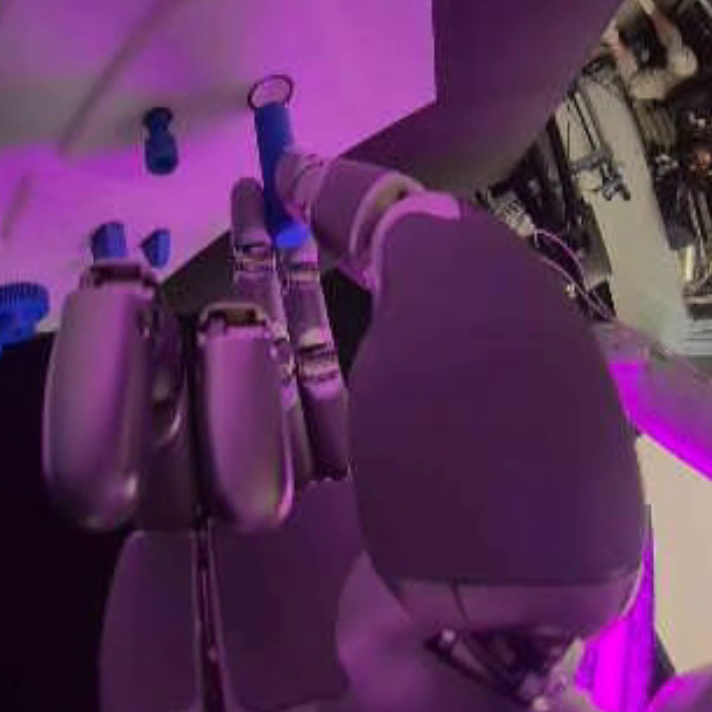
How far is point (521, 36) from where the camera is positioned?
0.476ft

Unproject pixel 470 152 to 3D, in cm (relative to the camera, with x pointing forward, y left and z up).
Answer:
(33.3, -14.2, 19.8)

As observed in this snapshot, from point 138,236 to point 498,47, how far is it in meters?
0.264

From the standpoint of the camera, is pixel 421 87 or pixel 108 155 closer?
pixel 108 155

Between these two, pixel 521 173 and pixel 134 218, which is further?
pixel 521 173

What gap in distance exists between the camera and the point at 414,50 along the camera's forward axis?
0.441 ft

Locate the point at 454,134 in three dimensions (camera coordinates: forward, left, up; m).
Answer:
(0.265, -0.097, 0.174)

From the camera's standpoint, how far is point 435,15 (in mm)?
114

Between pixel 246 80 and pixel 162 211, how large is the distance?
0.096m

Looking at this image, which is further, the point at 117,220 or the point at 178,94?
the point at 117,220

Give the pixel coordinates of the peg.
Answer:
[274, 155]

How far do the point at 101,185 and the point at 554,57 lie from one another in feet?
1.084

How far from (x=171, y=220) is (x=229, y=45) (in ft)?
0.401

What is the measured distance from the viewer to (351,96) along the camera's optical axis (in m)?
0.153

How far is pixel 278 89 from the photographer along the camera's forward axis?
0.120 m

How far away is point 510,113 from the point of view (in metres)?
0.262

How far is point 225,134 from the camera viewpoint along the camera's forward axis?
13.0cm

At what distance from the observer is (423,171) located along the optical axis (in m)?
0.333
